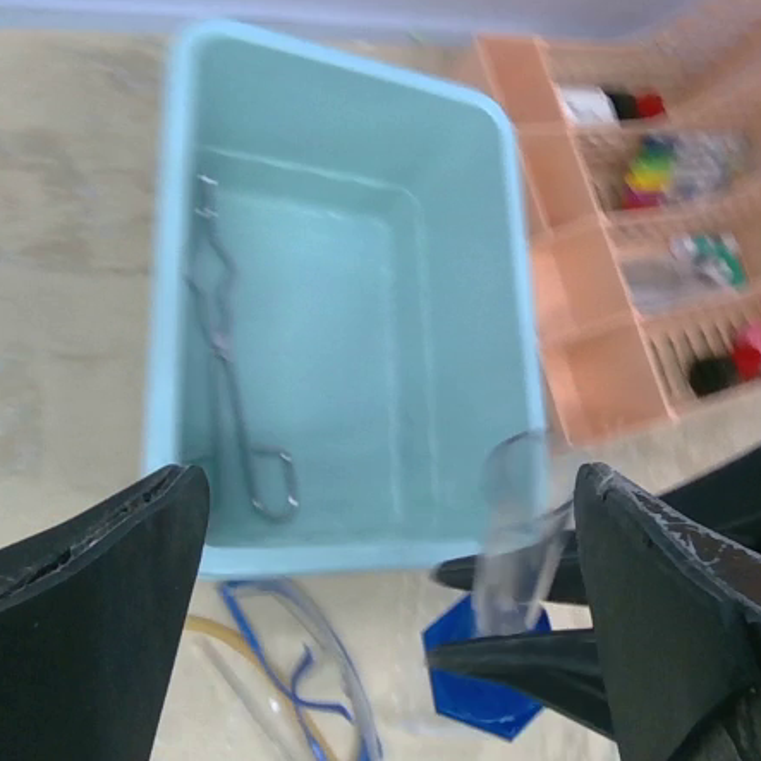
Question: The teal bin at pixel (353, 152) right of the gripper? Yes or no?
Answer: No

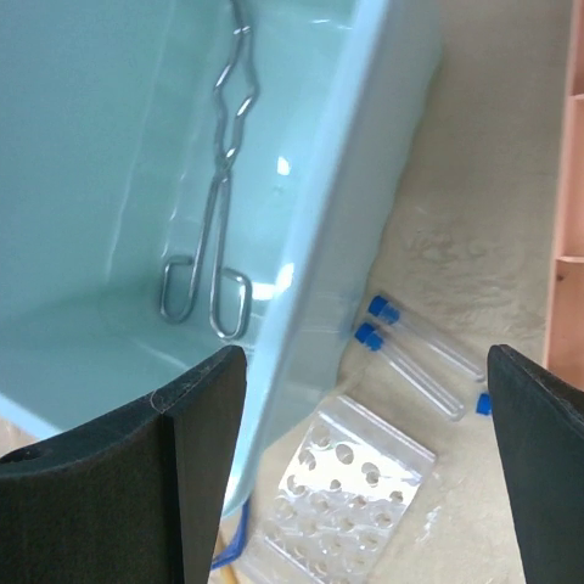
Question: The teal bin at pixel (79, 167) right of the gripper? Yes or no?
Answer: No

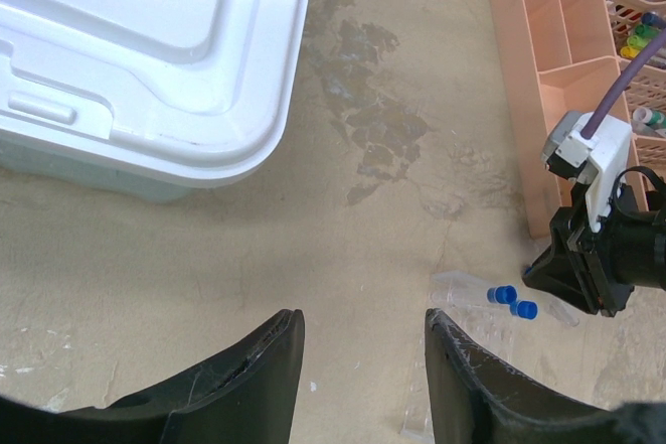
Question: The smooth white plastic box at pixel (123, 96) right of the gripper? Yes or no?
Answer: No

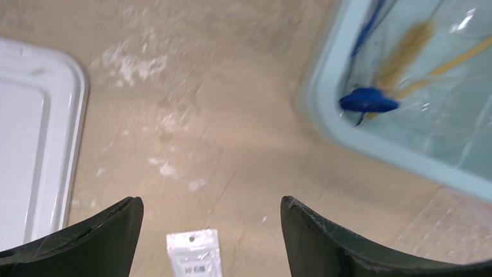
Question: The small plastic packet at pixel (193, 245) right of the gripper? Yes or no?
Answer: No

